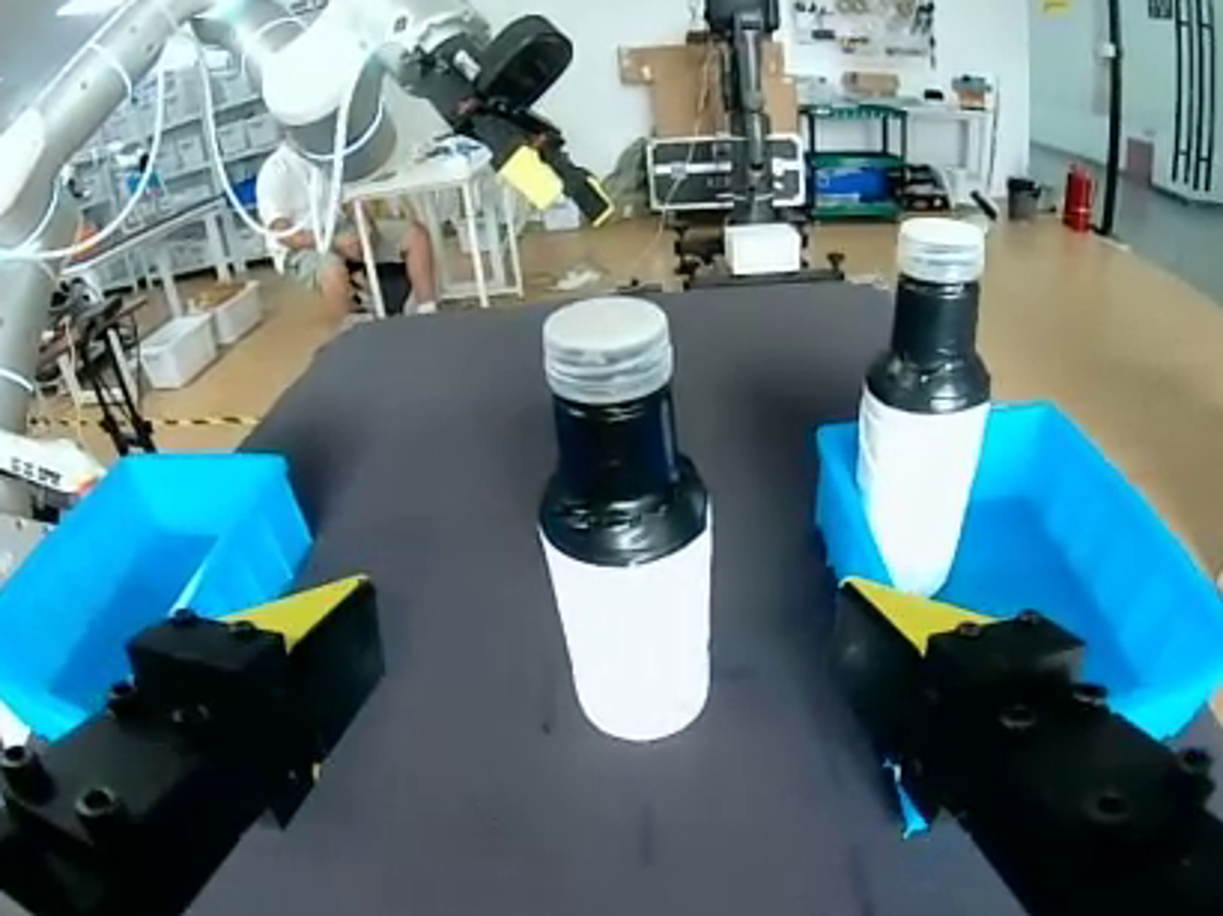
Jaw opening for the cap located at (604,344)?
Just about 3.8 centimetres.
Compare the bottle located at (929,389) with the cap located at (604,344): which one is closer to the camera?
The cap is nearer.
